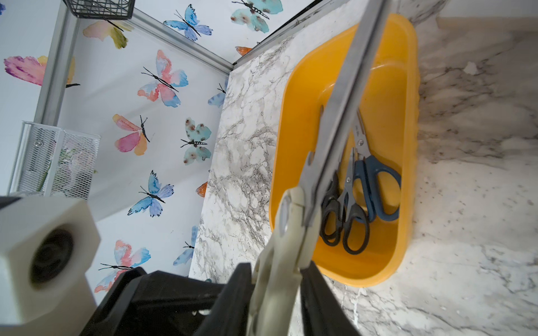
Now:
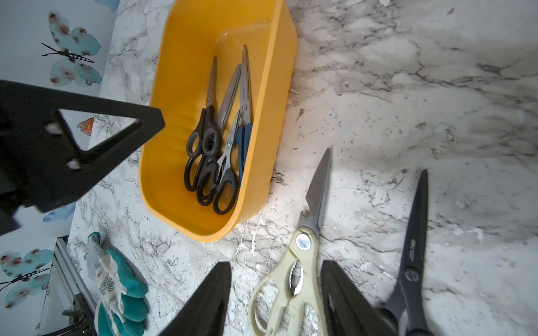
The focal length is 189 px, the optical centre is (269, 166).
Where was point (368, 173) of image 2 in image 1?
[493, 250]
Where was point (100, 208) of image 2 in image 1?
[211, 257]
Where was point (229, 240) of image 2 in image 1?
hidden
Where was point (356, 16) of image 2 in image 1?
[439, 88]
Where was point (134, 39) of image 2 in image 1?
[234, 126]
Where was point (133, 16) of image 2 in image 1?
[233, 110]
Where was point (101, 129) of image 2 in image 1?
[211, 193]
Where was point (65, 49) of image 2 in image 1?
[192, 140]
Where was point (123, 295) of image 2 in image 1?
out of view
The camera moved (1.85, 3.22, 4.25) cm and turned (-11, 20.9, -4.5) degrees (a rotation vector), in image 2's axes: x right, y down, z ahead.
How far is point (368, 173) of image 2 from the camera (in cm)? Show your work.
Match in image 1: (493, 250)
Lens distortion: small, but non-square pixels can throw off triangulation
Estimated depth ~ 16.8 cm
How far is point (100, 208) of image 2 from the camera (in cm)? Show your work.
Match in image 1: (211, 257)
Lens distortion: small, but non-square pixels can throw off triangulation
Estimated depth ~ 42.1 cm
